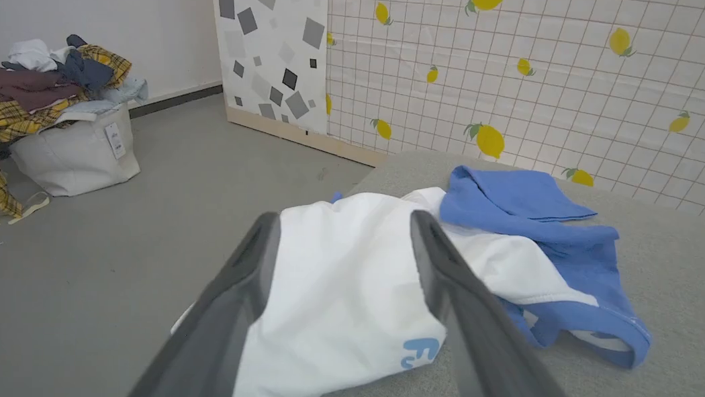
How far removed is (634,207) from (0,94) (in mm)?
1454

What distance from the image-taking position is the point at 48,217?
97.4 centimetres

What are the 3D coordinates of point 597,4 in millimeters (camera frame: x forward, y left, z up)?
(751, -551, 436)

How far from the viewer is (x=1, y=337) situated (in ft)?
2.125

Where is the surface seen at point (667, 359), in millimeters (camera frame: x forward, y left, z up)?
(242, -230, -117)

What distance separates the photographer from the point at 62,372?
600 millimetres

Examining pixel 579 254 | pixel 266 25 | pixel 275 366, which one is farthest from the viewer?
pixel 266 25

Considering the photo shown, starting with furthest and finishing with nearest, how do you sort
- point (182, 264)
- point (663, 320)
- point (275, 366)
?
point (182, 264) > point (663, 320) > point (275, 366)

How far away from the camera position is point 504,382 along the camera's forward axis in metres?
0.071

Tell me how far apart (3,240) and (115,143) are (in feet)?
1.416

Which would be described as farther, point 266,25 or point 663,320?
point 266,25

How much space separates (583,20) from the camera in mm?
777

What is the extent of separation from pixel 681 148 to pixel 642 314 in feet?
2.546

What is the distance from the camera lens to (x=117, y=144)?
3.511 ft

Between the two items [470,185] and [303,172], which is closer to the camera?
[470,185]

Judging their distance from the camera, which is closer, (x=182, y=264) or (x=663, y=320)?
(x=663, y=320)

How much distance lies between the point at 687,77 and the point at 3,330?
64.07 inches

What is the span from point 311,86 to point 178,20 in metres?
0.926

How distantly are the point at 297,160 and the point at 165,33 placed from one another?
100.2 cm

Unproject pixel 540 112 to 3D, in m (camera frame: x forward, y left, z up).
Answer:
(0.910, -0.502, 0.231)

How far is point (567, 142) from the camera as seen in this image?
2.989 feet

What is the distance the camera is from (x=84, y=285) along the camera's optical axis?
30.66 inches

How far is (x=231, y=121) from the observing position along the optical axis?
1.564 metres
